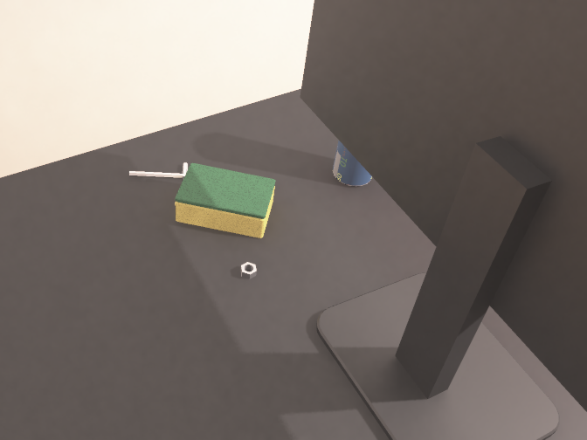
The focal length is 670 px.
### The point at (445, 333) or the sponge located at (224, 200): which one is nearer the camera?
the point at (445, 333)

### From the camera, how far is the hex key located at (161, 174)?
0.844 m

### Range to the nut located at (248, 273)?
0.738 m

